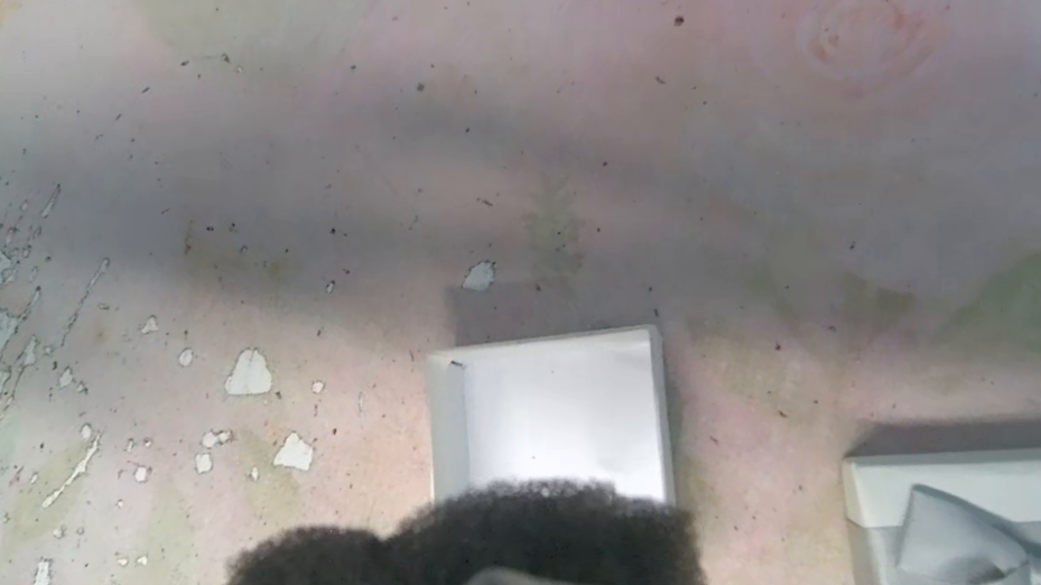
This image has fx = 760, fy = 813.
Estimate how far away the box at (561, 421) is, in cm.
25.5
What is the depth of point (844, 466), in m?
0.23
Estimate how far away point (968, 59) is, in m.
0.23
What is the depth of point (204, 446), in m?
0.31
